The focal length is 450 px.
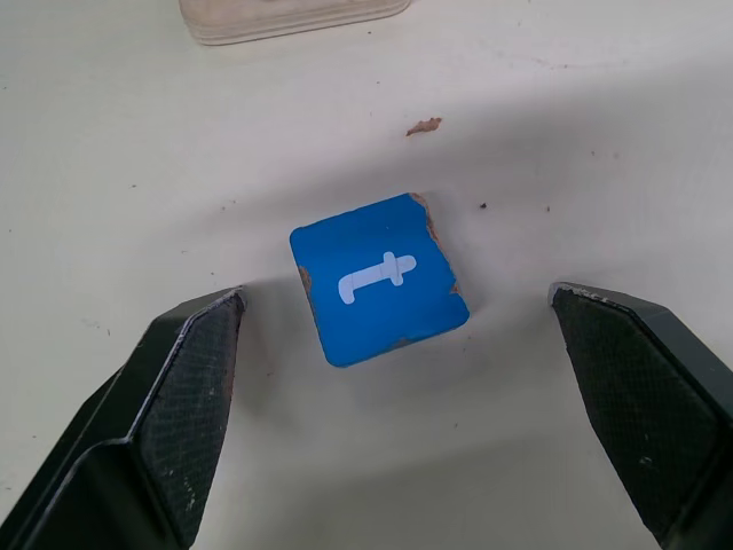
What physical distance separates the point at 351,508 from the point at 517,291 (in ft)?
0.20

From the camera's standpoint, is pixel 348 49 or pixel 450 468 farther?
pixel 348 49

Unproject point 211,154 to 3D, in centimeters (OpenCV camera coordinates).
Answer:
(-3.9, -3.1, 11.7)

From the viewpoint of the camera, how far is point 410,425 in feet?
0.32

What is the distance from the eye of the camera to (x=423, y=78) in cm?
12.4

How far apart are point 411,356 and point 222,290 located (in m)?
0.04

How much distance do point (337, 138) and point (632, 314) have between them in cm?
8.0

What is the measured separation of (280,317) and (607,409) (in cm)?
6.9

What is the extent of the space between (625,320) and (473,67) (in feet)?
0.28

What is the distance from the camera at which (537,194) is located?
11.4 cm

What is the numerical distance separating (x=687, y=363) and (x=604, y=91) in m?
0.09

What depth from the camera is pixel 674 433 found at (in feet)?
0.21

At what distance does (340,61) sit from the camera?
0.12 metres

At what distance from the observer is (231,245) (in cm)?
11.0

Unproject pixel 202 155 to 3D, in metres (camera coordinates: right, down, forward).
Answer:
(-0.041, -0.031, 0.117)

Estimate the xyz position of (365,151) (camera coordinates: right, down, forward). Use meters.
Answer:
(0.001, -0.032, 0.118)

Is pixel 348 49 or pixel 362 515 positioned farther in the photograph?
pixel 348 49

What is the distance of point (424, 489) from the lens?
0.310 feet

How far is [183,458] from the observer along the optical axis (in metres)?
0.07

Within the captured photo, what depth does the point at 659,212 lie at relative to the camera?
0.370 ft

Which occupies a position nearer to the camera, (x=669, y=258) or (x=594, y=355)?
(x=594, y=355)
